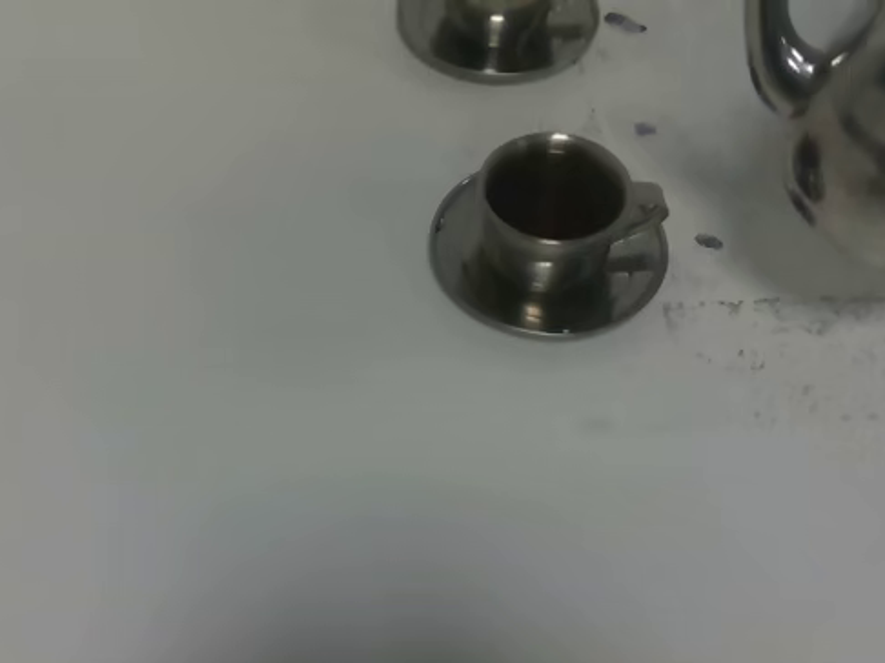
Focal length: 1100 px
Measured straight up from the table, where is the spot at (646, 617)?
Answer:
0 mm
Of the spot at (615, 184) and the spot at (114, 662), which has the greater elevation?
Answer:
The spot at (615, 184)
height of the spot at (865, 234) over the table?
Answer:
65 mm
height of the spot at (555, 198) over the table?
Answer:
29 mm
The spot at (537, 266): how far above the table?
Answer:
27 mm
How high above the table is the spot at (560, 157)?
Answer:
42 mm
